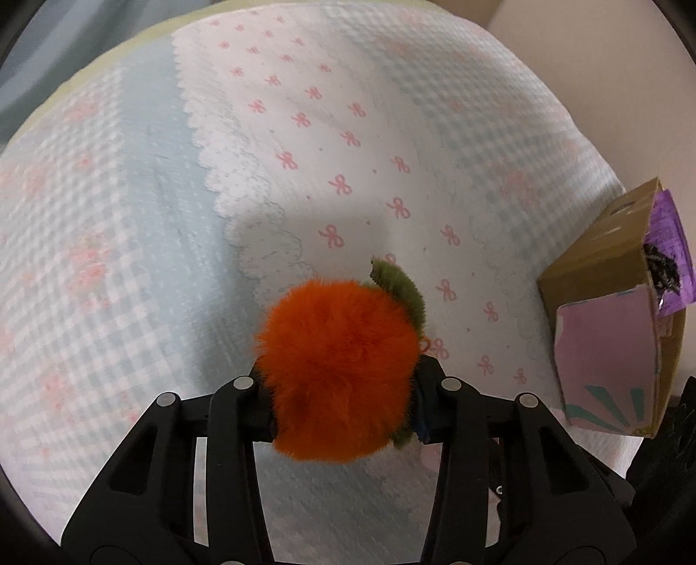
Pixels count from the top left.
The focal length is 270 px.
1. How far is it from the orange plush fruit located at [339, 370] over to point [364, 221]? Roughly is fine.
Around 4 in.
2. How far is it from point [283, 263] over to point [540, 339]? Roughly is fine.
Around 8 in.
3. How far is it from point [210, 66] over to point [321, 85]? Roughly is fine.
Around 4 in.
